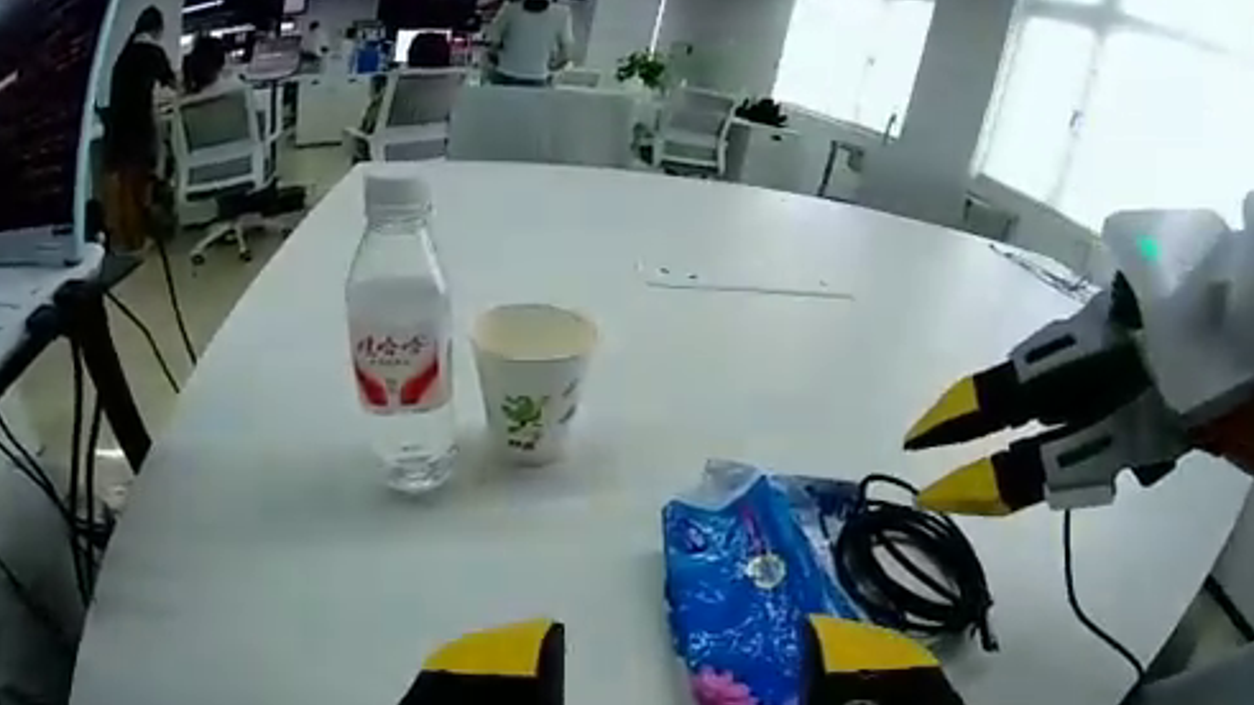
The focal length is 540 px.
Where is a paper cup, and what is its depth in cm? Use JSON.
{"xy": [522, 407], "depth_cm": 29.1}
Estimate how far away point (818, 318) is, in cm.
61.3
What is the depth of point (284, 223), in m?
2.267
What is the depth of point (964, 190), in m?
2.639
